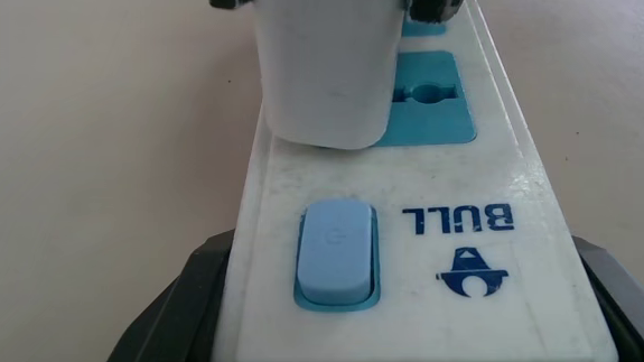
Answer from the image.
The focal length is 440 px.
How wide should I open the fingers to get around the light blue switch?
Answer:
1.1 centimetres
